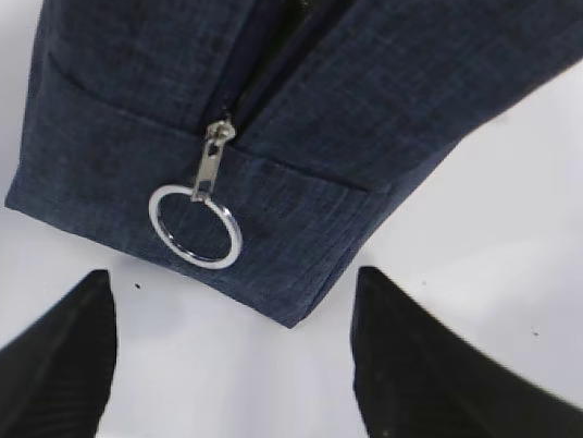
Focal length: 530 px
Before grasping the navy lunch bag at x=321, y=94, what lateral and vertical alignment move is needed? Reply in plain English.
Jog 0.021m right and 0.043m up.
Robot, how far forward along the approach axis is the navy lunch bag at x=321, y=94 from your fingertips? Reply in plain English.
0.022m ahead.
